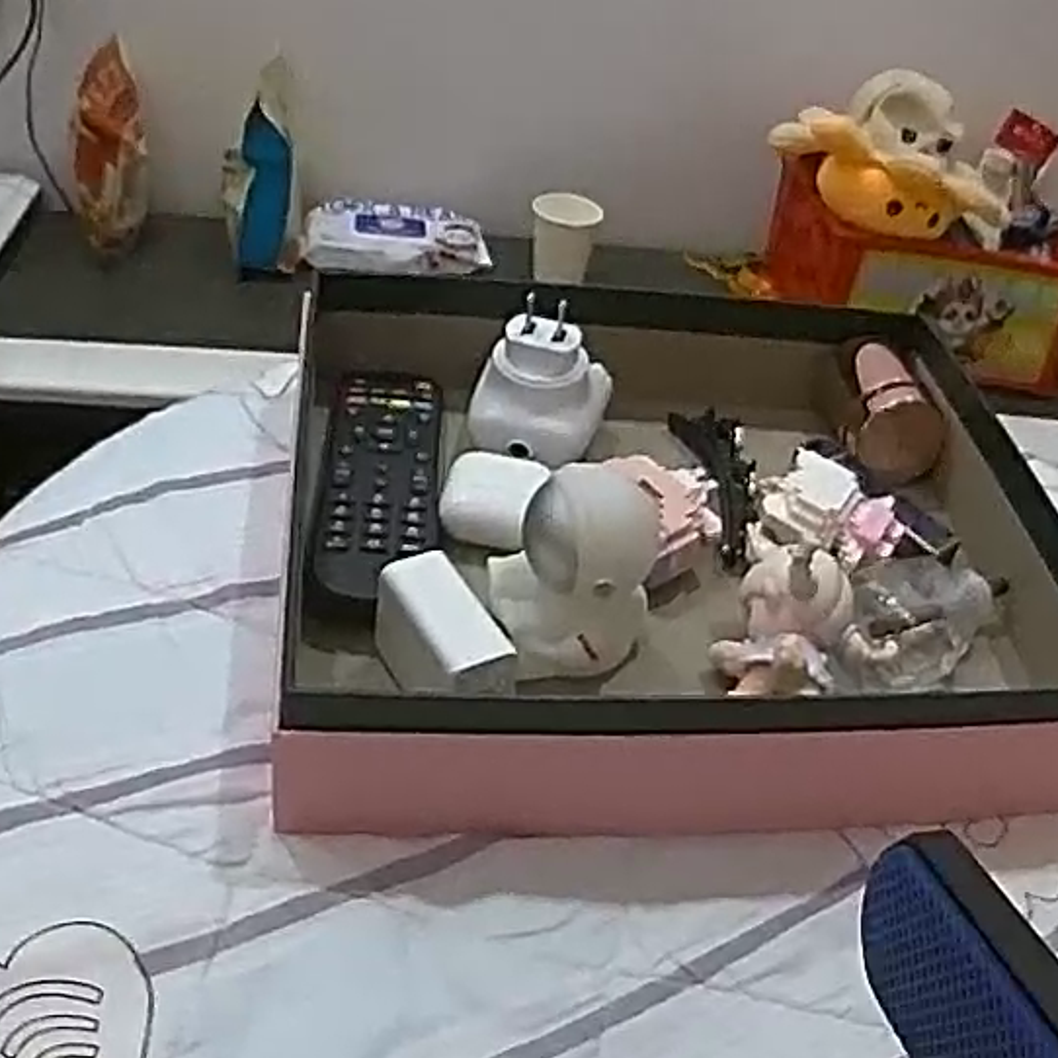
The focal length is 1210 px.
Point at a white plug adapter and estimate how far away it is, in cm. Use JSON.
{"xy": [537, 379], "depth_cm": 45.8}
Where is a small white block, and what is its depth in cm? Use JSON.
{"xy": [446, 623], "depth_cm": 35.8}
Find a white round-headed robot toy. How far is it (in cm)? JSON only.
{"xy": [582, 561], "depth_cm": 36.1}
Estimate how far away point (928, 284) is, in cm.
109.2
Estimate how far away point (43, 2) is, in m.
1.192
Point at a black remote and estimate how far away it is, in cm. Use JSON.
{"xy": [367, 483], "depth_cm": 44.7}
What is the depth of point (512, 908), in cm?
32.7
